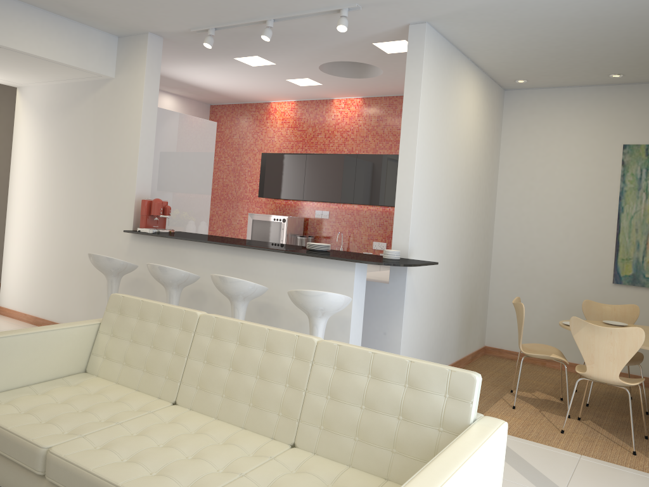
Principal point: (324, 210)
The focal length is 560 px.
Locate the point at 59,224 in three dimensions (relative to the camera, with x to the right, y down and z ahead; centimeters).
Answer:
(-295, 15, 625)

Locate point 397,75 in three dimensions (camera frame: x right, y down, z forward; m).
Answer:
(0.85, -1.57, 6.50)

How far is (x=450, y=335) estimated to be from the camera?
568 cm

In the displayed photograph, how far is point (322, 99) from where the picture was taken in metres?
8.18

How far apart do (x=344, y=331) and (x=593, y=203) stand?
141 inches

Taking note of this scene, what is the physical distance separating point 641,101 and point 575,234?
5.16 feet

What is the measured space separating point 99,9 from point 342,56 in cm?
238

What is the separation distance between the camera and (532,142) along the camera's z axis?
6.58m

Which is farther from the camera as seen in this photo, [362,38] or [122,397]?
[362,38]

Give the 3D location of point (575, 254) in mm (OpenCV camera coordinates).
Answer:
(2808, 494, 6269)

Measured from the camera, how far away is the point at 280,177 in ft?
26.5

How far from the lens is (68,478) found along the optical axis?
90.0 inches

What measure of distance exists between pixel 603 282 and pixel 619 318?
78 centimetres

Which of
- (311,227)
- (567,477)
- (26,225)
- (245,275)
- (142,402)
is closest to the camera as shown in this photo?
(142,402)

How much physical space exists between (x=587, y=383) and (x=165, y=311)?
3.45 metres

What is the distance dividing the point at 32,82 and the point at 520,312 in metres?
5.80

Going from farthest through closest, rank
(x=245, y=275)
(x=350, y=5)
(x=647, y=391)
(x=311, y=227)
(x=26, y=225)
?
(x=311, y=227), (x=26, y=225), (x=647, y=391), (x=245, y=275), (x=350, y=5)

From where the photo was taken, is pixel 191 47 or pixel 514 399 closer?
pixel 514 399

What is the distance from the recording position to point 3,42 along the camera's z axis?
4881 millimetres

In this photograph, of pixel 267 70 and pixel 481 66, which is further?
pixel 267 70

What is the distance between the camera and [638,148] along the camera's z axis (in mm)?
5972

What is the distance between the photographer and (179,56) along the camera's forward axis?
643 centimetres

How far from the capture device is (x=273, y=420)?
106 inches
